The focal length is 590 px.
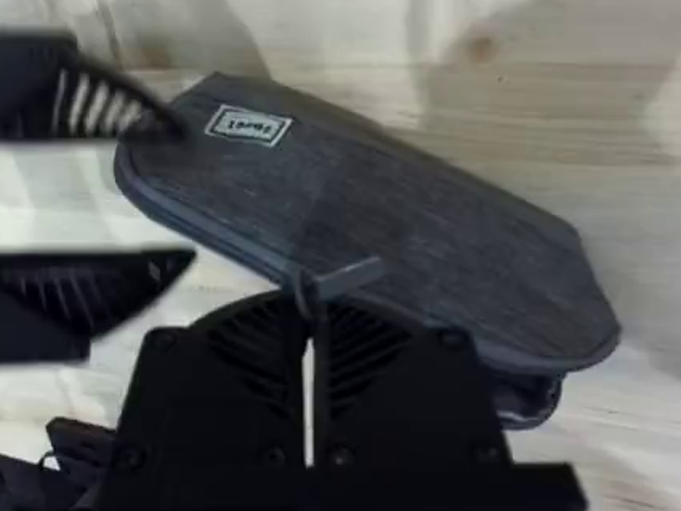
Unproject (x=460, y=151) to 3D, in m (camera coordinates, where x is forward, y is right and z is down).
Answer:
(0.288, 0.058, -0.051)

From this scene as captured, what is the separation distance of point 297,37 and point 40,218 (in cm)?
23.1

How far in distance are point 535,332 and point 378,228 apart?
0.071 metres

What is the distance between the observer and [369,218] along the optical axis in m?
0.235

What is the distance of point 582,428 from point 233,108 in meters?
0.257

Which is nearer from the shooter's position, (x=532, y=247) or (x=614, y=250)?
(x=532, y=247)

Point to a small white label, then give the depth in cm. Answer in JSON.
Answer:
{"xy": [247, 127], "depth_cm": 26.1}

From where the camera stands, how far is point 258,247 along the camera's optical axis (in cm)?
22.6

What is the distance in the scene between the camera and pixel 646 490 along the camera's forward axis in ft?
1.122

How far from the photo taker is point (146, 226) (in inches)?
14.53

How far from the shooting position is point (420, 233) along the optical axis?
9.31 inches

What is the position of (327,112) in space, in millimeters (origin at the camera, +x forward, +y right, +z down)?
(290, -7, -71)

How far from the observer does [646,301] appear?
29.4 cm

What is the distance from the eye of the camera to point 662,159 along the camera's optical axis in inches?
10.39

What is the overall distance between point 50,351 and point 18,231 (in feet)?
0.738

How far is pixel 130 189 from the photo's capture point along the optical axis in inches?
9.54

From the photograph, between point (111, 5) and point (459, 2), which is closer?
point (459, 2)

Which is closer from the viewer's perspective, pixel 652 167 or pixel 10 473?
pixel 652 167
